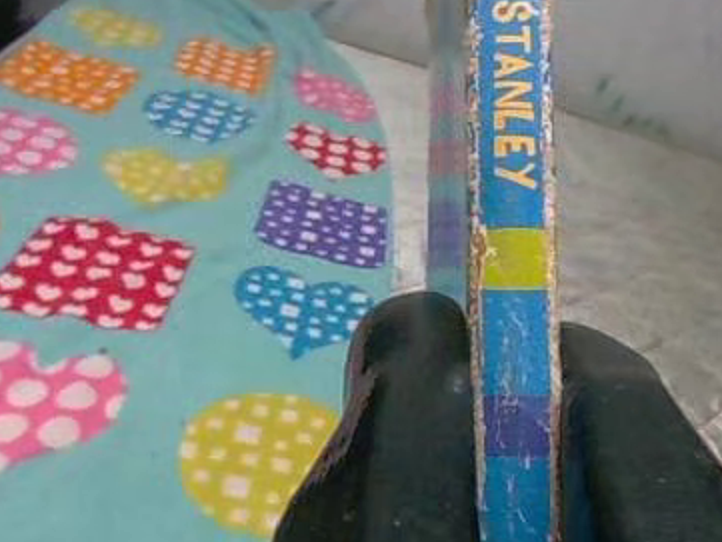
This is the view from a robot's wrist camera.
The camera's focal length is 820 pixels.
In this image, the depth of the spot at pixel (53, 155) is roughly 0.80 m.
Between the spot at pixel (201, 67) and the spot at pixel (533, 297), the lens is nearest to the spot at pixel (533, 297).
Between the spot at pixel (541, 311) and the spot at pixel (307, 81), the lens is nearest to the spot at pixel (541, 311).
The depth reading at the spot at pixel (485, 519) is 0.07 m.
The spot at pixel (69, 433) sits 0.54 m from the camera.
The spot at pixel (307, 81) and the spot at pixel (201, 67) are 0.14 m apart.
